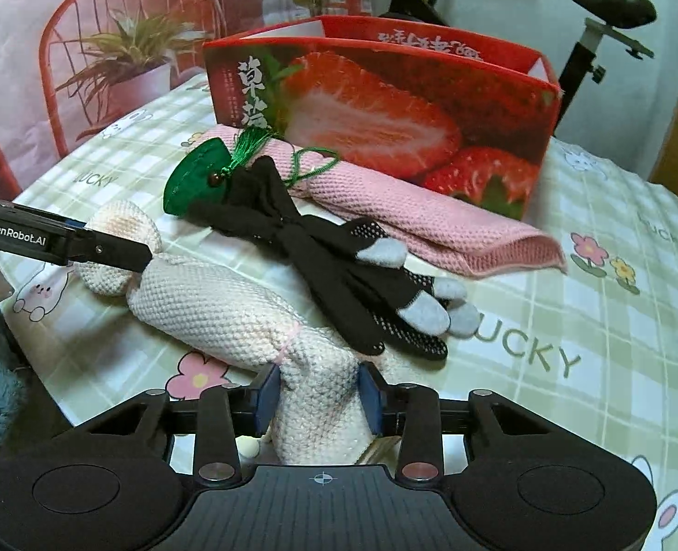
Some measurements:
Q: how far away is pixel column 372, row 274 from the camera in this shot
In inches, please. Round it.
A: about 8 in
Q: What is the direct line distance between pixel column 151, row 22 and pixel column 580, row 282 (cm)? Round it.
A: about 80 cm
